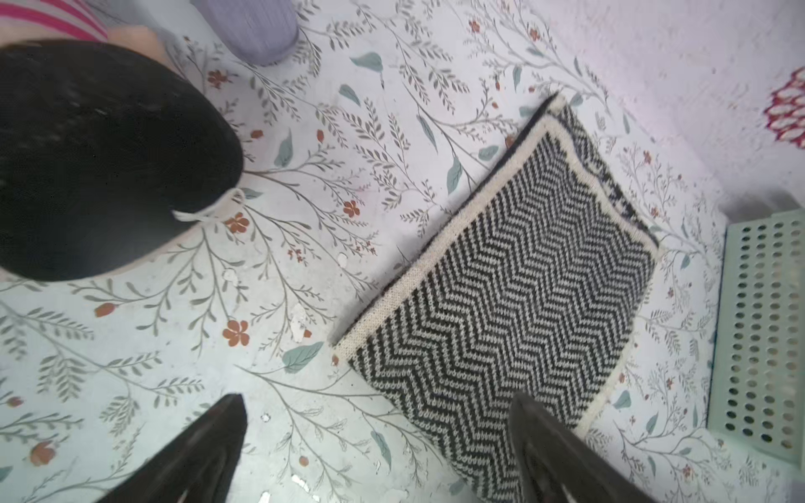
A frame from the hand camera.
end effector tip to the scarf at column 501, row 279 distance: 219 millimetres
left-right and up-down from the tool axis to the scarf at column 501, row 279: 117 millimetres right and 63 millimetres down
